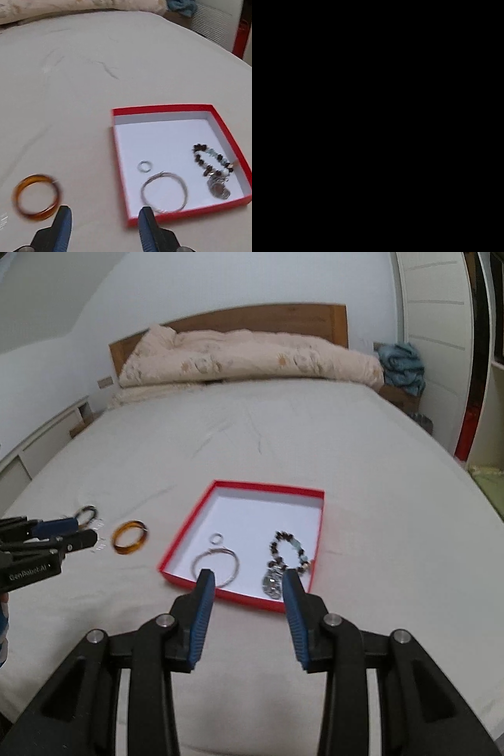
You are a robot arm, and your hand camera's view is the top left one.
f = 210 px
Compute the depth of the rolled duvet located at column 38, row 3 in camera coordinates. In inches, please.
Its depth is about 38.9 inches.
Report the point-to-point distance between the rolled duvet located at column 38, row 3 and the silver watch located at column 219, row 188. In inches, please.
I'd say 48.5 inches.
If you measured straight from pixel column 107, row 101 to pixel column 108, row 87 with a ruler, what would you get? In inches, please.
Estimated: 2.4 inches.
